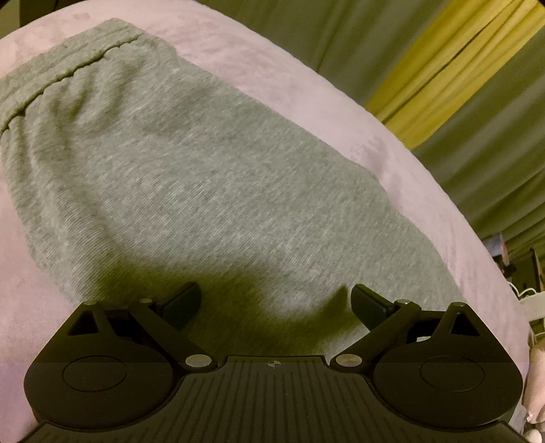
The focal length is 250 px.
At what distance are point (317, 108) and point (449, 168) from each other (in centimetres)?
116.2

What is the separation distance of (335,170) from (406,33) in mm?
1005

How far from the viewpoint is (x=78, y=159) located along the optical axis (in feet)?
0.433

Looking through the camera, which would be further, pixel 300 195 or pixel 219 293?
pixel 300 195

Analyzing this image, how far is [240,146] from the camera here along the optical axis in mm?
190

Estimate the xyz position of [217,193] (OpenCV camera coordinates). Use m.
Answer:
(-0.036, -0.022, 0.168)

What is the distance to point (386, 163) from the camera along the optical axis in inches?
13.33

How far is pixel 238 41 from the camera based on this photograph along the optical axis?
0.331 metres

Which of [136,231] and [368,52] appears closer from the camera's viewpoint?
[136,231]

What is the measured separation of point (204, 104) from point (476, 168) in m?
1.404

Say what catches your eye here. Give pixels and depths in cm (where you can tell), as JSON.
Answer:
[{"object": "elastic waistband", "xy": [61, 68]}, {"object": "pale pink bed cover", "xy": [306, 89], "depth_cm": 34.1}]

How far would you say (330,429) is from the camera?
39 mm

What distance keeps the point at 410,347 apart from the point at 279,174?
15.5 cm

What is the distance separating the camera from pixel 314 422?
4.1 cm

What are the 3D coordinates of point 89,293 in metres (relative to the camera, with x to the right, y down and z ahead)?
(-0.100, 0.037, 0.112)

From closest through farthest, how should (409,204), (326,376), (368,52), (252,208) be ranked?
(326,376) → (252,208) → (409,204) → (368,52)

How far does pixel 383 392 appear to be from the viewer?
4.7cm

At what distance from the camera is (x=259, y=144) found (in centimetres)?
19.6
